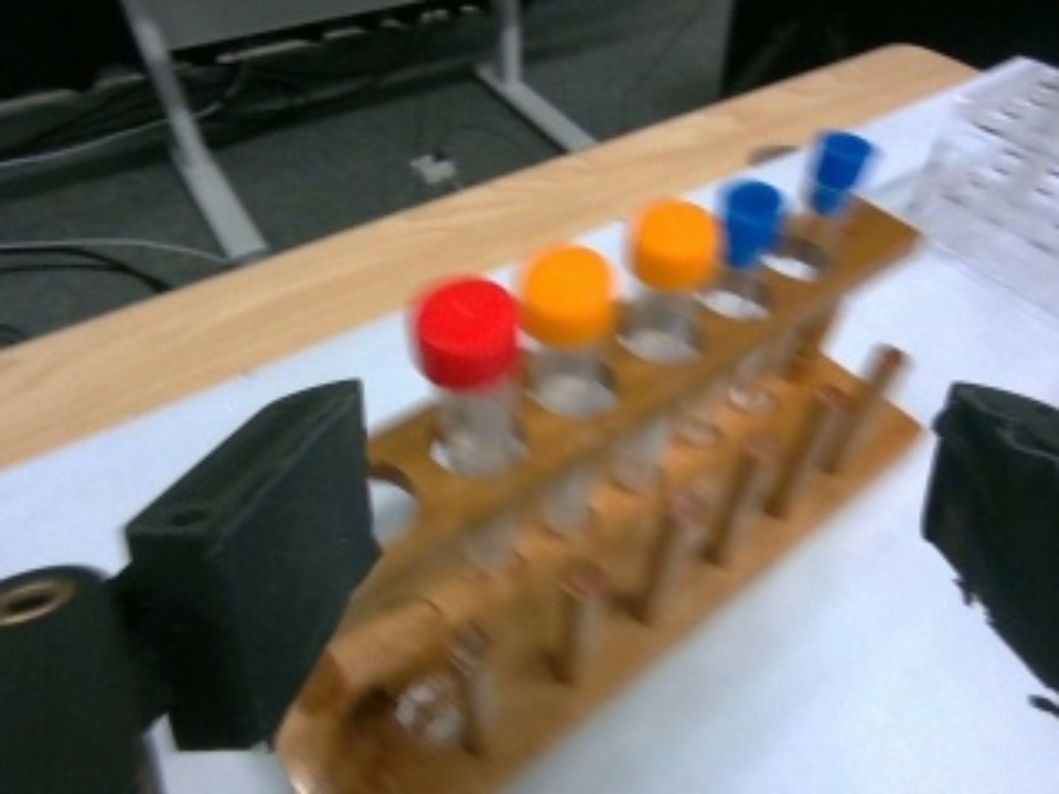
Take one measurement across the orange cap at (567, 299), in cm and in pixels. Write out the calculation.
True size ≈ 2.2 cm
Opposite edges: (567, 246), (567, 345)
Size in pixels = 345 − 246 = 99 px
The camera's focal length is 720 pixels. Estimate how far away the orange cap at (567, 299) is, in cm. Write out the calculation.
Depth = focal length × true size ÷ size in pixels = 720 × 2.2 ÷ 99 = 16.0 cm
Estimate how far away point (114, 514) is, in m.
0.249
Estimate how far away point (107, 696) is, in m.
0.050
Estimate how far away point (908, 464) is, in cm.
27.8
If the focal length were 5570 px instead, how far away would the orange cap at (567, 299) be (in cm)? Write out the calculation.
Depth = focal length × true size ÷ size in pixels = 5570 × 2.2 ÷ 99 = 123.8 cm
